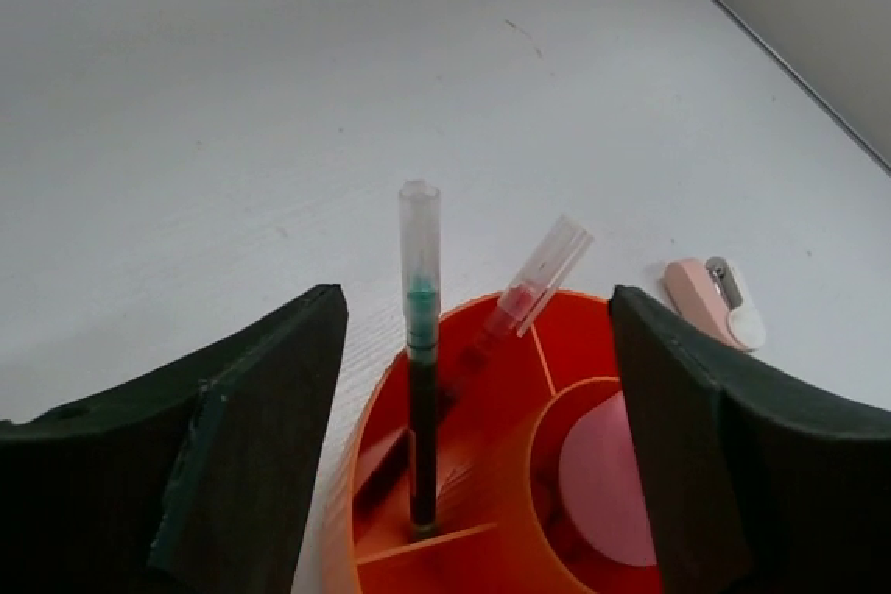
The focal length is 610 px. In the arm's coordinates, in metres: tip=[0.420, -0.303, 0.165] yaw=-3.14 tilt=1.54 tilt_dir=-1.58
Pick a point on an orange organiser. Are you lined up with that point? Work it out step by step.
Orange organiser: at (505, 540)
Where the gripper would land if lowered straight down: (428, 371)
Offset right in the image ≈ 0.027 m
Offset up in the image ≈ -0.044 m
Image right, in the arm's axes = (cos(yaw), sin(yaw)) = (cos(-3.14), sin(-3.14)) = (-1.000, -0.002)
Image up, in the arm's axes = (-sin(yaw), cos(yaw)) = (0.002, -1.000)
Move = offset right × image right + offset up × image up = 0.027 × (-1.000, -0.002) + (-0.044) × (0.002, -1.000) = (-0.027, 0.044) m
New position = tip + move = (0.420, -0.303) + (-0.027, 0.044) = (0.393, -0.259) m
Length of the move = √((-0.027)² + 0.044²) = 0.052 m
Lined up (within 0.02 m)? 0.052 ≥ 0.02, so no
